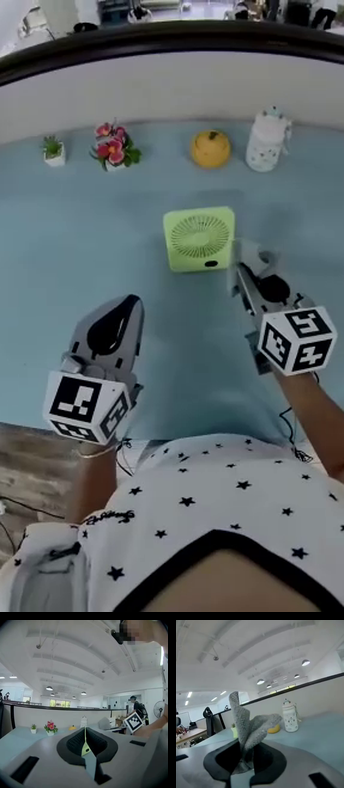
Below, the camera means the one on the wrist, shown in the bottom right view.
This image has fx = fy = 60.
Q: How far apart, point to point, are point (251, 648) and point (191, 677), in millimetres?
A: 3092 mm
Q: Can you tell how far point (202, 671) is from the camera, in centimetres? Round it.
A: 181 cm
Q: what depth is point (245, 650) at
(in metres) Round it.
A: 2.48 m
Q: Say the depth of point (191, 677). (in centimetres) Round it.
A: 141 cm
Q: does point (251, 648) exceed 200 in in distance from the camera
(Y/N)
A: N
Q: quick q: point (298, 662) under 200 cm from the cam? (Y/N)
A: N
